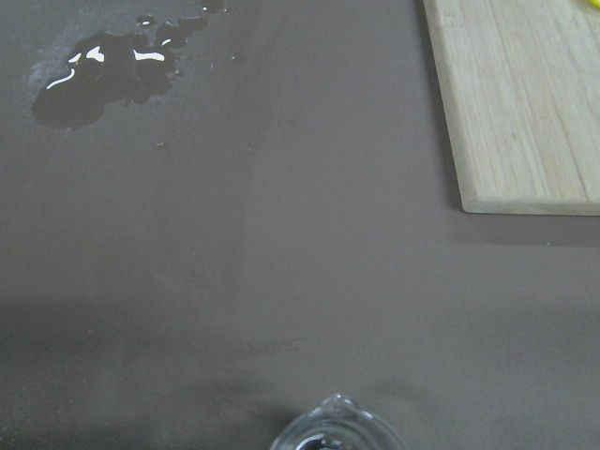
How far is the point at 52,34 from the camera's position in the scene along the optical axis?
306 millimetres

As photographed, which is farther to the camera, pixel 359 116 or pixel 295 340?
pixel 359 116

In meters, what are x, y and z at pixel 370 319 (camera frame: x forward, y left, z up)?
(0.221, -0.035, -0.049)

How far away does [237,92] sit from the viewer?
28.7 centimetres

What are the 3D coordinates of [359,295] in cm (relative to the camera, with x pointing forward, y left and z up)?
(22.6, -3.0, -3.8)

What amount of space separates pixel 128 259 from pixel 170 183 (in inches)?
1.99

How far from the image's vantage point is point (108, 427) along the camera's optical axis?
19.3cm

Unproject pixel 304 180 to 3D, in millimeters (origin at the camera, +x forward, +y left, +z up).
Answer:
(258, -2, 26)

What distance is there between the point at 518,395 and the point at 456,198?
10.9 centimetres

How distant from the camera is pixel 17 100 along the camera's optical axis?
10.90 inches

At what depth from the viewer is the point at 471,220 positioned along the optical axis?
0.818 ft

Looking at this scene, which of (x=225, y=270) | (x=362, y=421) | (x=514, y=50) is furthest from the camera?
(x=514, y=50)

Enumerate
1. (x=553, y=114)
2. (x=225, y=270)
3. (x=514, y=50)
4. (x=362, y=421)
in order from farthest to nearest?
1. (x=514, y=50)
2. (x=553, y=114)
3. (x=225, y=270)
4. (x=362, y=421)

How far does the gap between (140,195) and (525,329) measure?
220mm

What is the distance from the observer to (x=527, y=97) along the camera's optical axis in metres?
0.272

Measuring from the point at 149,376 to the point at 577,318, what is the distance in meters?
0.217

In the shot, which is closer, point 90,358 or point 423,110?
point 90,358

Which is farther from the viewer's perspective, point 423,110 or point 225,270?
point 423,110

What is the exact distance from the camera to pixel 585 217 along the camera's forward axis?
0.253 m

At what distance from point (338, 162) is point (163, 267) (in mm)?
119

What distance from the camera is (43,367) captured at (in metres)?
0.204

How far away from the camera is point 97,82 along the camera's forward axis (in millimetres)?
286

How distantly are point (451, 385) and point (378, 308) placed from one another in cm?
4.9
